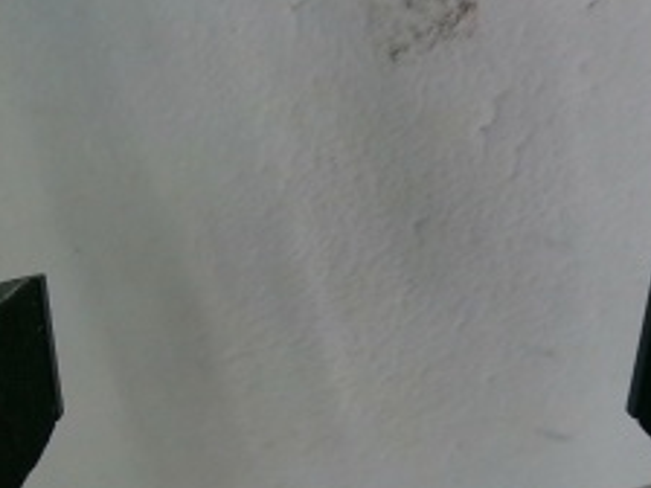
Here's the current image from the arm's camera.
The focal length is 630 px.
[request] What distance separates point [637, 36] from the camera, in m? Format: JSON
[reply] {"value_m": 0.15}
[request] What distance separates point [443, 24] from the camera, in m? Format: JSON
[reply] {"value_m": 0.14}
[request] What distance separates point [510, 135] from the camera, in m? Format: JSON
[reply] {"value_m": 0.15}
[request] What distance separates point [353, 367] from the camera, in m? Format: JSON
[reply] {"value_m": 0.15}
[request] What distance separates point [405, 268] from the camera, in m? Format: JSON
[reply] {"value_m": 0.15}
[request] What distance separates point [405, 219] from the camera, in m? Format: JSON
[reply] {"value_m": 0.15}
